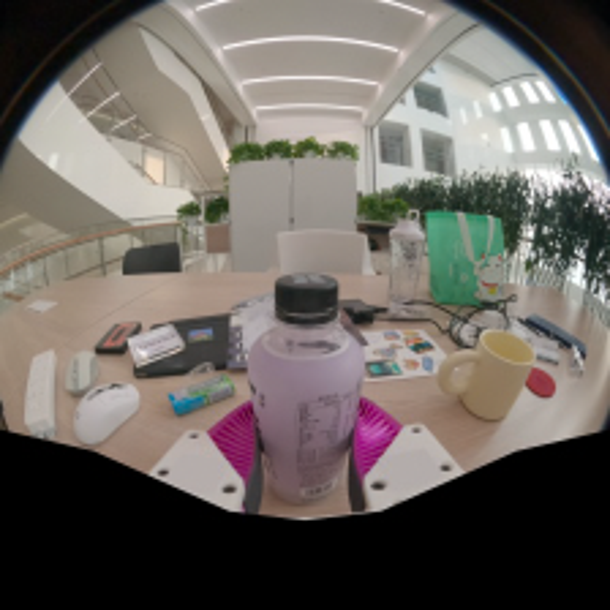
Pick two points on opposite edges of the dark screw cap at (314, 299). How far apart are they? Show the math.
Real span ≈ 2.3 cm
Endpoints: (276, 299), (339, 299)
Apparent span = 339 - 276 = 63 px
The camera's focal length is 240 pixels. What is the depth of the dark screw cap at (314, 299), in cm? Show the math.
Depth = focal length · real span / apparent span = 240 · 2.3 / 63 = 8.8 cm
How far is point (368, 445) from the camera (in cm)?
8.6
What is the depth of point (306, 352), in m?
0.088
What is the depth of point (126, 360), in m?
0.307
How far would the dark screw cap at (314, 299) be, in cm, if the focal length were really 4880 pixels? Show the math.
Depth = focal length · real span / apparent span = 4880 · 2.3 / 63 = 178.2 cm
